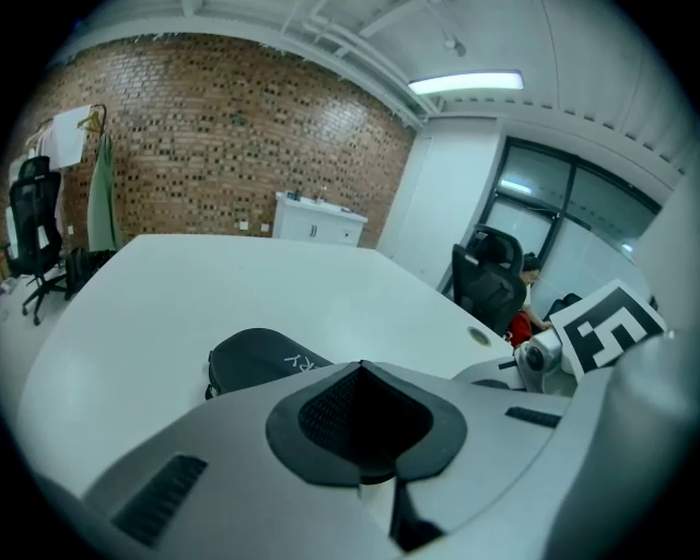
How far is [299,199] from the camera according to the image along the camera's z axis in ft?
5.511

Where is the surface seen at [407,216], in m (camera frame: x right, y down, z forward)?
(0.755, -0.970, 2.328)

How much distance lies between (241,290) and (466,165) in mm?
2517

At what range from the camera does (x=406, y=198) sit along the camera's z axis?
231.9 centimetres

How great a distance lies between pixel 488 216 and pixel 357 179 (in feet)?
5.915

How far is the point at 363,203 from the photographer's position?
228.1 cm

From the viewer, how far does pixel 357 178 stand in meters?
2.017

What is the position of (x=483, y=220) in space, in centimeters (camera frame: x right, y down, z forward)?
(165.5, -79.1, 178.4)

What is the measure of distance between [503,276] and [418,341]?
564 mm

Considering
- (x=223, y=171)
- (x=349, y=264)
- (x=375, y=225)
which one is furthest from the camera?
(x=375, y=225)

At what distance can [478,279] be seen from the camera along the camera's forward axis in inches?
27.01

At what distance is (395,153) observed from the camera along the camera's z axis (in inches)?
82.00

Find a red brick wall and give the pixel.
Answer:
(219, 143)

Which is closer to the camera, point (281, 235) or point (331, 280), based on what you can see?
point (331, 280)

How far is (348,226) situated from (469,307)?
4.747 ft

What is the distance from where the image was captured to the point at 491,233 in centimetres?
55.4

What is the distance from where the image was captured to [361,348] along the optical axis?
0.213 m

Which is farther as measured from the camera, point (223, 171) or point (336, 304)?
point (223, 171)
